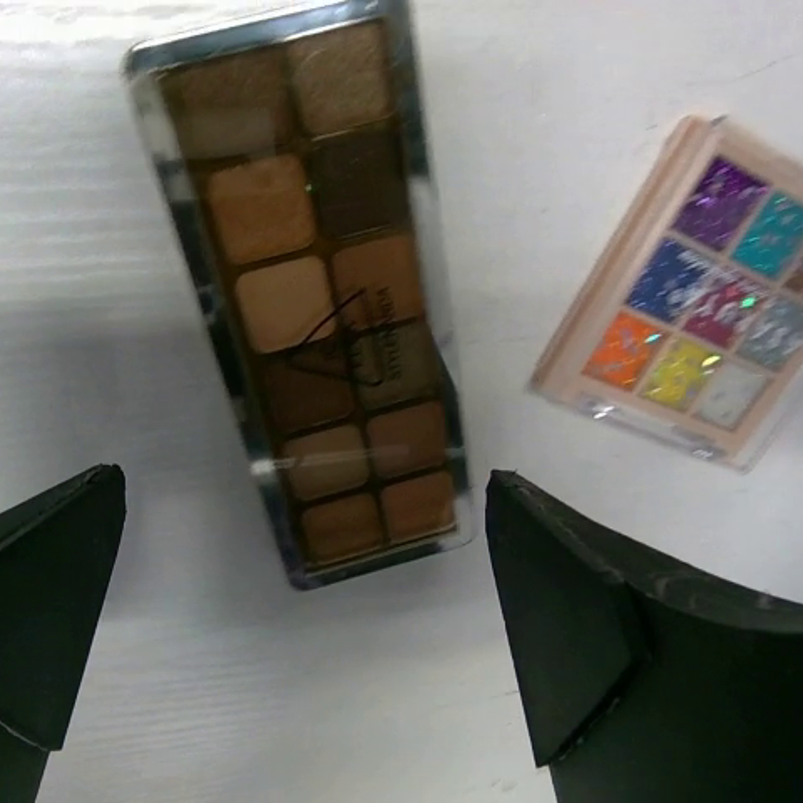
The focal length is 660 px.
(1) To push the long brown eyeshadow palette at pixel column 283, row 126 toward the multicolour palette at pixel column 733, row 268, should I put my hand on the left or right side of the long brown eyeshadow palette at pixel column 283, row 126, as seen from the camera?
Solution: left
(2) When the wrist drifts right in the image from above the long brown eyeshadow palette at pixel column 283, row 126, is it going toward or away from the multicolour palette at pixel column 733, row 268?
Solution: toward
